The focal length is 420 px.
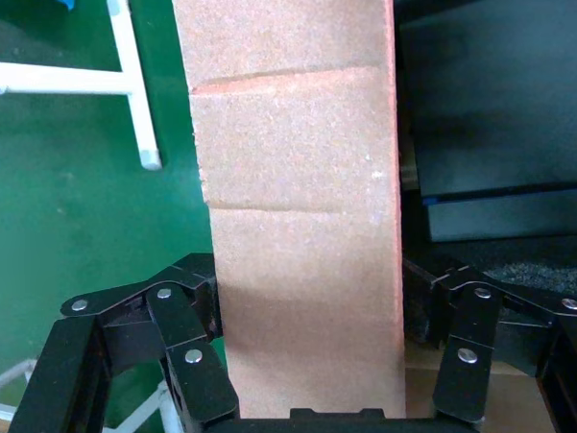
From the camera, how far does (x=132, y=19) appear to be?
1.226 m

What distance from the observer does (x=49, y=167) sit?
5.112 ft

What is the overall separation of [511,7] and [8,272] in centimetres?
215.8

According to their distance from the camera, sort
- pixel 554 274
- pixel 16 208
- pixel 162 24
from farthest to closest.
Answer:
1. pixel 16 208
2. pixel 162 24
3. pixel 554 274

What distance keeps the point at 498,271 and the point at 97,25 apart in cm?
136.8

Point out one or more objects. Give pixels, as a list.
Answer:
- small box [304,227]

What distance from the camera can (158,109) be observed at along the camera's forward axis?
129.4 cm

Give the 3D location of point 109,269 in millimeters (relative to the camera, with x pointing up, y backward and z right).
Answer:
(-207, -1614, -699)

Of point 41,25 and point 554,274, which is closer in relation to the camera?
point 554,274

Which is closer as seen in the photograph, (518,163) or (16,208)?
(518,163)

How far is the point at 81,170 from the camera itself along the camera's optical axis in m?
1.500

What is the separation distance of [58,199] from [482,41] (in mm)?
1615

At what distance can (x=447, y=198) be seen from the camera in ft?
1.443

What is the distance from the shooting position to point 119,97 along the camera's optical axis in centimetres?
133.2

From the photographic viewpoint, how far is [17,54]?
1449 millimetres

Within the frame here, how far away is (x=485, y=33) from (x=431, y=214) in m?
0.179

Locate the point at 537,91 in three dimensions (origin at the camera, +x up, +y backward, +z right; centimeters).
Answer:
(11.5, -38.9, 22.9)

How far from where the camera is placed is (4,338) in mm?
2069
